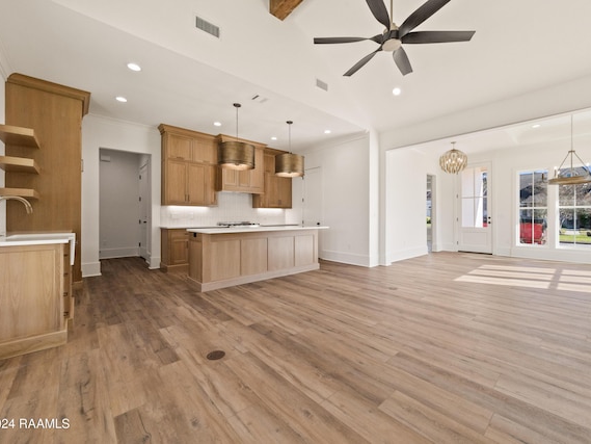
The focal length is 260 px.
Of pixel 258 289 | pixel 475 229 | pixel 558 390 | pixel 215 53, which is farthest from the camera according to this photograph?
pixel 475 229

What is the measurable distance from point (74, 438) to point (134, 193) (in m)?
7.37

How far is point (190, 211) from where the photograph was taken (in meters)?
6.35

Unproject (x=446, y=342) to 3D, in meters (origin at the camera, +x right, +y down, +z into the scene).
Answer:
(1.36, 1.08, 2.22)

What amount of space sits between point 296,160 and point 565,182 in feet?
18.3

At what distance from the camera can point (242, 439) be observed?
4.27 ft

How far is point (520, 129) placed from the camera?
5652mm

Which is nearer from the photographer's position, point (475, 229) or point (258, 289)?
point (258, 289)

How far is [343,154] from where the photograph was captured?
639 cm

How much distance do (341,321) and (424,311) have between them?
1074mm

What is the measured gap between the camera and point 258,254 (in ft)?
15.1

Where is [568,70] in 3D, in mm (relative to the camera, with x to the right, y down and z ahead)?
(3777, -2091, 3324)

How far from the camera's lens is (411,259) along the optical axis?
6.68 meters

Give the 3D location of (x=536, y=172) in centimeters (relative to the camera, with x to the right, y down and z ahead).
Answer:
(659, -136, 662)

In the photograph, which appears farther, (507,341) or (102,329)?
(102,329)

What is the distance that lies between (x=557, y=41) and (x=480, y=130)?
1406 millimetres

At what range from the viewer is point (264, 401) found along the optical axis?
157 centimetres

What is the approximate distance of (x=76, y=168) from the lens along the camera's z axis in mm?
4223

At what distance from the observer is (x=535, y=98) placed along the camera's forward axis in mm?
3732

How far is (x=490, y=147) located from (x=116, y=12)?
8.52 meters

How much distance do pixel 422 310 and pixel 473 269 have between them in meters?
3.16

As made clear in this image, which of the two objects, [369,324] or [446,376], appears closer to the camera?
[446,376]

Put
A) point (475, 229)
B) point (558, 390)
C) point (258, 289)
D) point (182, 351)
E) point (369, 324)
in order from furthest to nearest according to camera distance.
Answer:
point (475, 229) > point (258, 289) > point (369, 324) > point (182, 351) > point (558, 390)
